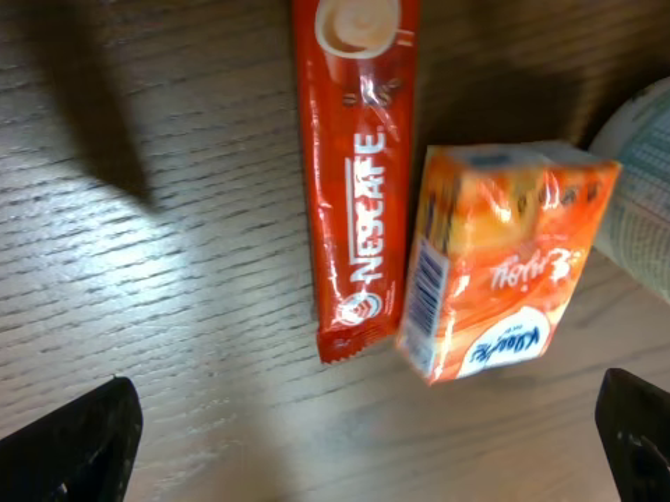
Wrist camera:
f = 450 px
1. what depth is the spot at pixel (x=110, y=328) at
That's 13.6 cm.
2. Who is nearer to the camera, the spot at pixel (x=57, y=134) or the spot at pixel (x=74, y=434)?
the spot at pixel (x=74, y=434)
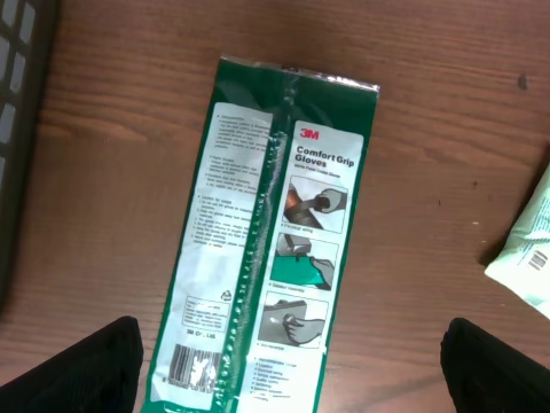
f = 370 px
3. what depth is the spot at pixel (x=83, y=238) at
That's 29.8 cm.
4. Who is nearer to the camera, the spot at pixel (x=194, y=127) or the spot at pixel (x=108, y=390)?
the spot at pixel (x=108, y=390)
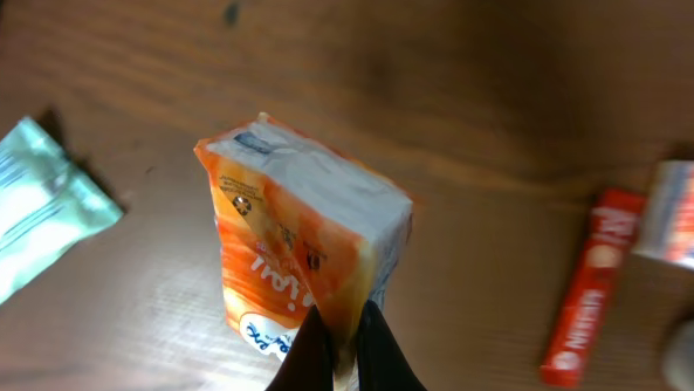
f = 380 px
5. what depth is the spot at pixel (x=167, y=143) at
That's 25.6 cm.
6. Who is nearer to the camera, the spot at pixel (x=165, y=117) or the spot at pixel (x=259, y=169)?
the spot at pixel (x=259, y=169)
